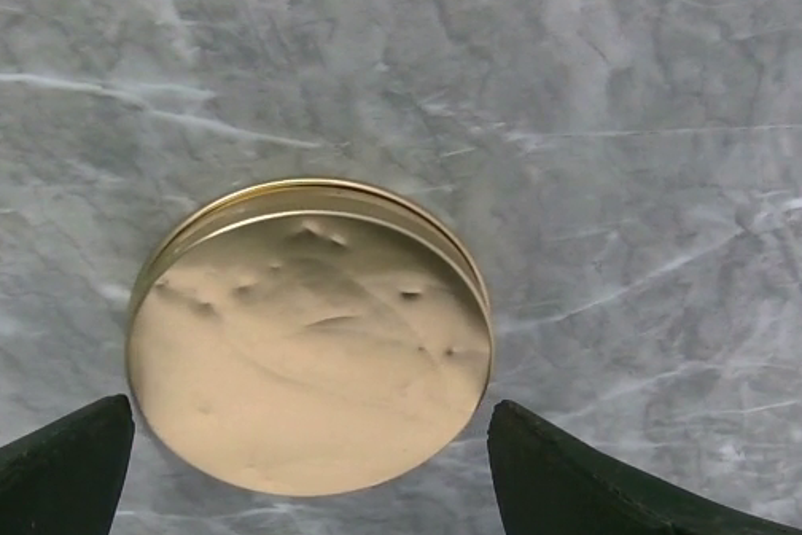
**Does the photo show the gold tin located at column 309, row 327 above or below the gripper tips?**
above

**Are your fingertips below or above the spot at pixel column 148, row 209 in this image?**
below

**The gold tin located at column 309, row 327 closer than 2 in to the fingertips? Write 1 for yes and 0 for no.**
1

